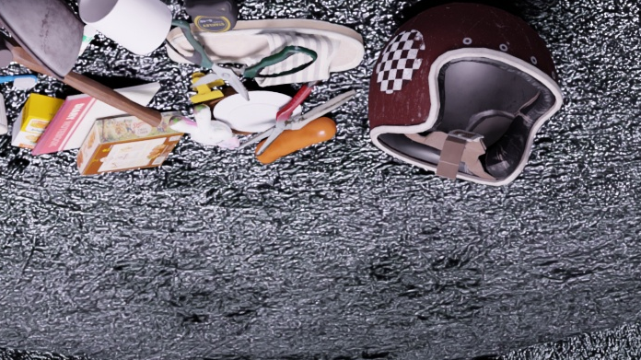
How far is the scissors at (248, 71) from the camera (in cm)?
111.4
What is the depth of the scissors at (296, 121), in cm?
127.8
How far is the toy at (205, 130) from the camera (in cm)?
131.6
